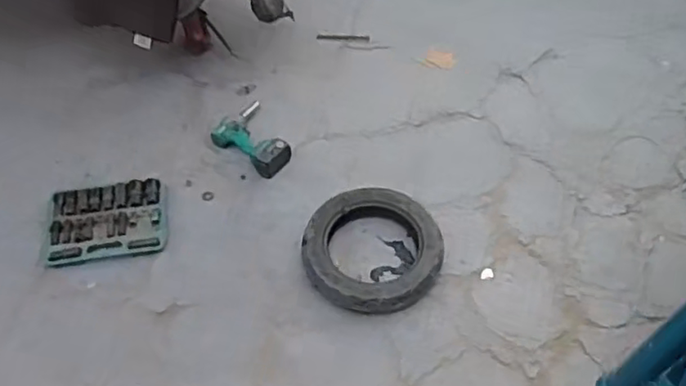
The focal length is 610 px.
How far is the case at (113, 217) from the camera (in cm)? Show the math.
Endpoints: (46, 232), (166, 215)
Real size ≈ 33.8 cm
Apparent size = √((166 − 46)² + (232 − 215)²) = 121 px
Depth = focal length × real size ÷ apparent size = 610 × 33.8 ÷ 121 = 170.4 cm
